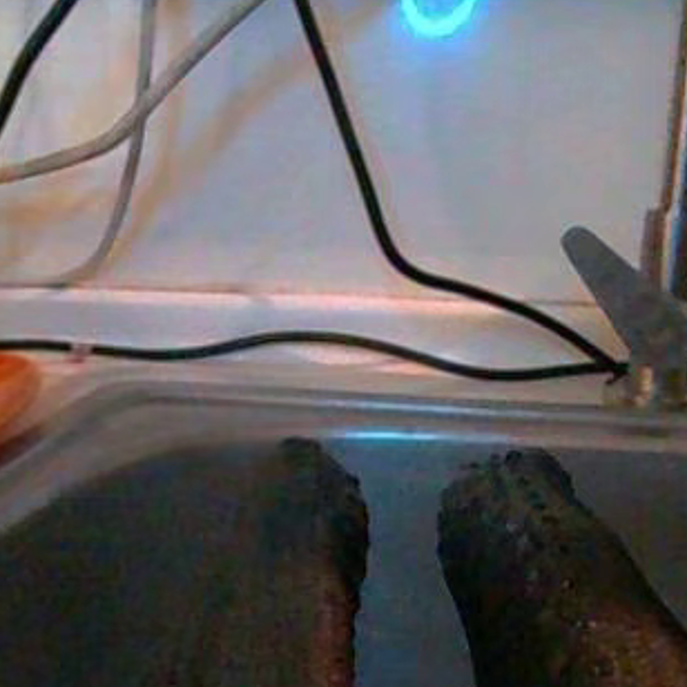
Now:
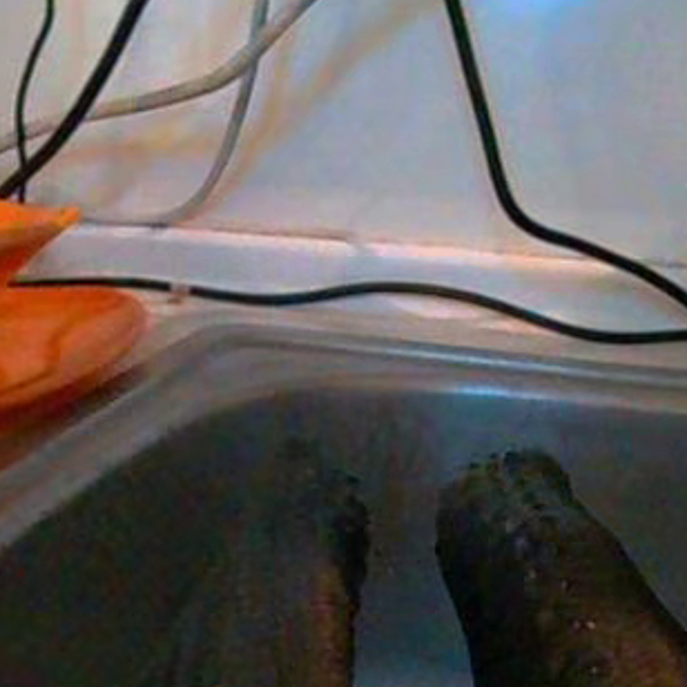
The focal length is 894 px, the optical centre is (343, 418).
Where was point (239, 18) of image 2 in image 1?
[124, 83]
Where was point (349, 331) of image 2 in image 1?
[252, 381]
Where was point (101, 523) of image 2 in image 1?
out of view
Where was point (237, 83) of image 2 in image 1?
[125, 145]
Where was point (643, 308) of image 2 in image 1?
[529, 346]
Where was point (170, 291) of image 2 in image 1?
[71, 350]
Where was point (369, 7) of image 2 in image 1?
[252, 70]
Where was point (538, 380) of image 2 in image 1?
[433, 421]
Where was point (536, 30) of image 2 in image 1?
[413, 87]
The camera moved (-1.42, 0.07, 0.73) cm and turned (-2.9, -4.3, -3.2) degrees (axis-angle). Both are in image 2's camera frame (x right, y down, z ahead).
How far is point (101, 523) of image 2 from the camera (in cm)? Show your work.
Same point in image 1: out of view, so can't triangulate
Depth by eye ≈ 28.3 cm
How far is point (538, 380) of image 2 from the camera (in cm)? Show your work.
Same point in image 1: (433, 421)
Lens distortion: small
Without the rotation = (433, 421) rotated by (2.9, 4.3, 3.2) degrees = (502, 382)
Parallax in x = 502 − 538 = -36 px
Pixels from centre = 502 − 343 = 159 px
Depth = (focal length × move right − pixels from centre × move ahead) / parallax = (894 × (-1.42) − 159 × 0.73) / (-36) = (-1269.48 − 116.07) / (-36) = -1385.55 / (-36) = 38.5 cm
